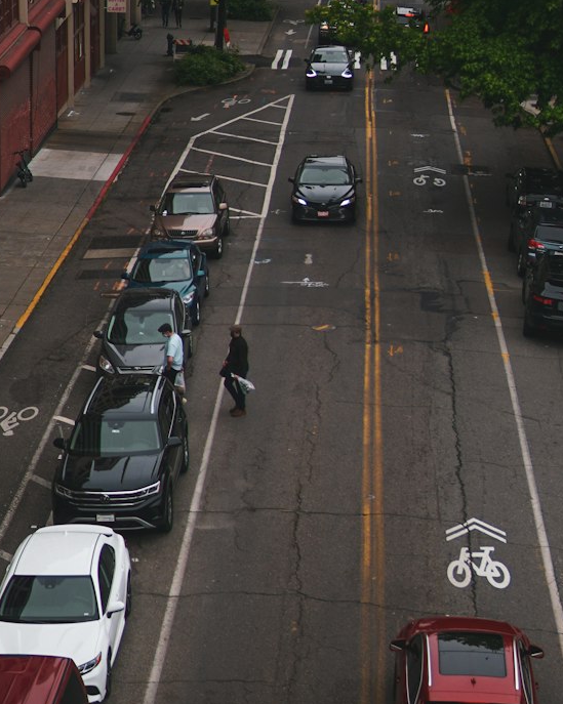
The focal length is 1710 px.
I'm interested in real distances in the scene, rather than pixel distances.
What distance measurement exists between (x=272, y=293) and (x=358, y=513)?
39.8 feet

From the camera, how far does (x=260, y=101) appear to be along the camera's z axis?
5883 centimetres

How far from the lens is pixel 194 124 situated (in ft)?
181

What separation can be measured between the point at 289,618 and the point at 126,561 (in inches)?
92.3

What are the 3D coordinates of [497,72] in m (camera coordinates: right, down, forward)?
(5.31, -6.87, 41.66)

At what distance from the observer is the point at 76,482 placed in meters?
25.4

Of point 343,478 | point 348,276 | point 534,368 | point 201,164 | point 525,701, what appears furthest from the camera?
point 201,164

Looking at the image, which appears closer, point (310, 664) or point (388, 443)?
point (310, 664)

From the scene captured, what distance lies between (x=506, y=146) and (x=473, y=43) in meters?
11.3

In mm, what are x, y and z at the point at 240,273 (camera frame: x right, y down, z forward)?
(-949, -1828, 39591)

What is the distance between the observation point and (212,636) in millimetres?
22802

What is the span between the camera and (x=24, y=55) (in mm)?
46564

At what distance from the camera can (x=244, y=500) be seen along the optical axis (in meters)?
27.1

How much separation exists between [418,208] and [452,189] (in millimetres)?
2408

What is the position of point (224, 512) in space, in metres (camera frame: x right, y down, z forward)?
(-0.89, 2.49, 26.64)

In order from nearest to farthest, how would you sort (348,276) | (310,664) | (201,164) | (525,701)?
(525,701)
(310,664)
(348,276)
(201,164)

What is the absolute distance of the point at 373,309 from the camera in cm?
3698

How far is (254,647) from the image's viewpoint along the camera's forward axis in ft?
74.1

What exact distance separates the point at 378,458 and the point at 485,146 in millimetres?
25994

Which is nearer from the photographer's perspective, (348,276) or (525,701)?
(525,701)

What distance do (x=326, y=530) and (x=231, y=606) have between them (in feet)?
9.29

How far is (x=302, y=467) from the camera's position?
28.3 m

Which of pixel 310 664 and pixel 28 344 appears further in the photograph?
pixel 28 344
